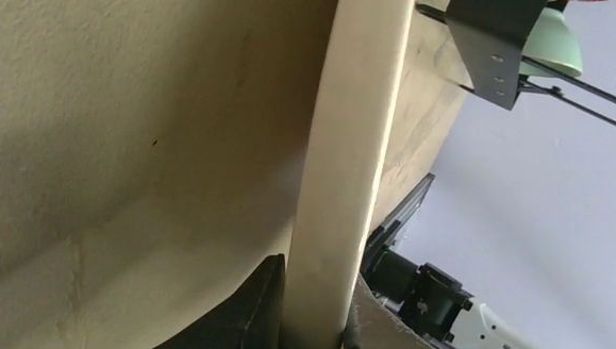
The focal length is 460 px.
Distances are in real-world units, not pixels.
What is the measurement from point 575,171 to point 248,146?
0.744m

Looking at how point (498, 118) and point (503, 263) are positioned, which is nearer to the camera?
point (498, 118)

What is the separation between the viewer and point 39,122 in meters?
0.102

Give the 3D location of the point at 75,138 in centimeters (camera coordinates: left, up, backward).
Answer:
(5.6, 0.8, -11.3)

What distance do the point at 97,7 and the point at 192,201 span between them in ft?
0.278

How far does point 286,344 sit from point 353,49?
0.205ft

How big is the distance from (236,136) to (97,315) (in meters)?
0.079

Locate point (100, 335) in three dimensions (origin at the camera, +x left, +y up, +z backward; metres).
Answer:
(0.073, -0.057, -0.164)

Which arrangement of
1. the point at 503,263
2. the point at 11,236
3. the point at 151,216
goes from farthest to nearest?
the point at 503,263 > the point at 151,216 > the point at 11,236

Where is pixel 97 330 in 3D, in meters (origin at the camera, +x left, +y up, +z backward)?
(0.073, -0.054, -0.160)

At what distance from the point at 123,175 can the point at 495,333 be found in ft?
1.748

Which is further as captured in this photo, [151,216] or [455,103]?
[455,103]

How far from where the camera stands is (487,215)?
850mm

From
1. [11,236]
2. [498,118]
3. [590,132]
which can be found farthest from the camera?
[498,118]

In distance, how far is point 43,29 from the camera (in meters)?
0.093

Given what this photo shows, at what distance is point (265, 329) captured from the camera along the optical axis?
0.284 ft

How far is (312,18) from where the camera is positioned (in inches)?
7.23

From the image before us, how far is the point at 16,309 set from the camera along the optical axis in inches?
4.85

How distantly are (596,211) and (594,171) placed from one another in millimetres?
70

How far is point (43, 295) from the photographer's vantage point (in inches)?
5.07

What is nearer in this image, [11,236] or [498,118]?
[11,236]

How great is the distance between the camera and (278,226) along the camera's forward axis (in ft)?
0.883

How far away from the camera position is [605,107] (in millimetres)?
710
